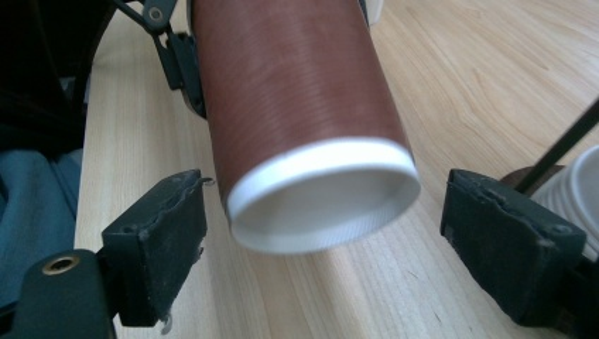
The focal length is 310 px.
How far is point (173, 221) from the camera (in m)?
0.074
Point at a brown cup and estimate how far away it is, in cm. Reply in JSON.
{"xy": [317, 175], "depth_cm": 8.4}
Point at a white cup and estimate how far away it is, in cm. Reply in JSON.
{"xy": [568, 194], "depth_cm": 14.8}
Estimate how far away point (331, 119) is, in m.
0.087
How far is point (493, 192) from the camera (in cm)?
7.8
